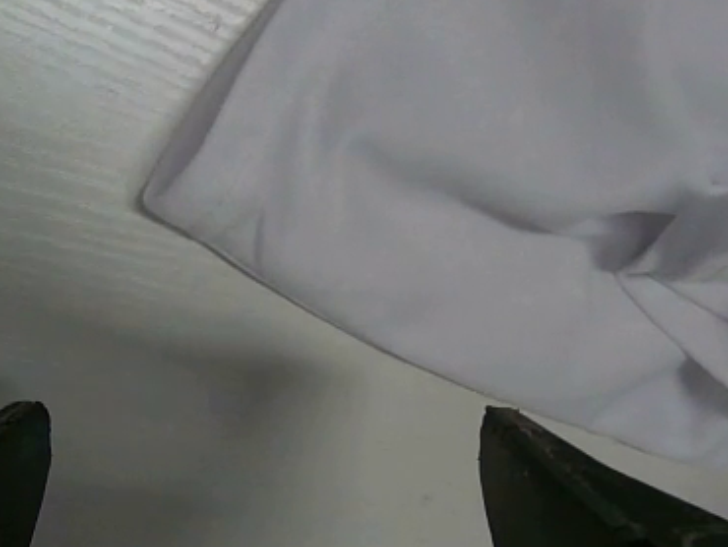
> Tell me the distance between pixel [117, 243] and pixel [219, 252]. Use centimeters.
I'd say 2.3 centimetres.
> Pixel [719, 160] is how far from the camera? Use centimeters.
Pixel [719, 160] sits about 21.6 centimetres away.
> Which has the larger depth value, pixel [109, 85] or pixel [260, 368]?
Farther: pixel [260, 368]
